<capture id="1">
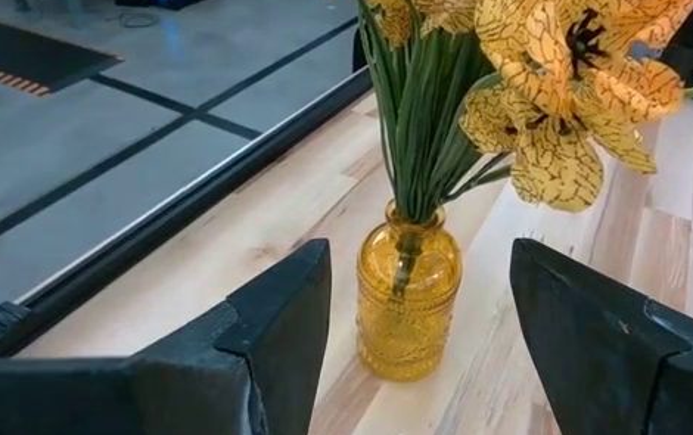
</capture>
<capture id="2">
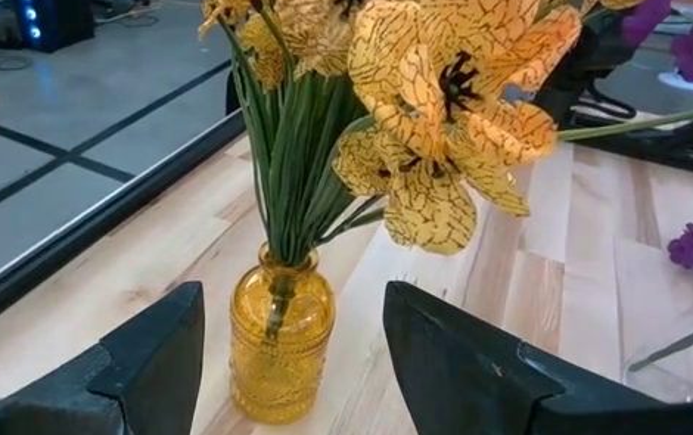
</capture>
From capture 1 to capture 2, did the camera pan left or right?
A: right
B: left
A
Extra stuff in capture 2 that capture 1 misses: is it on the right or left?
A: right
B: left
A
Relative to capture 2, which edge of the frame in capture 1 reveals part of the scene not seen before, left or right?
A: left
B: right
A
